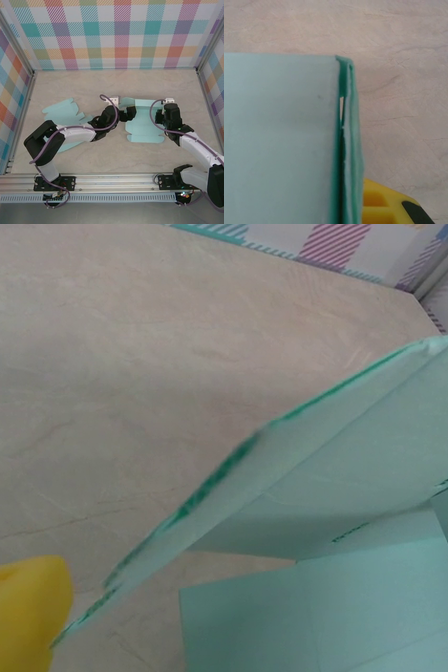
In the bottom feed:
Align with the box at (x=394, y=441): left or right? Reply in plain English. In this image, the box at (x=394, y=441) sits on the gripper's right.
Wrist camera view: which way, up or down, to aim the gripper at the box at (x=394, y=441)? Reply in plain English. Aiming the end effector at the box at (x=394, y=441) requires, in the camera image, a move up.
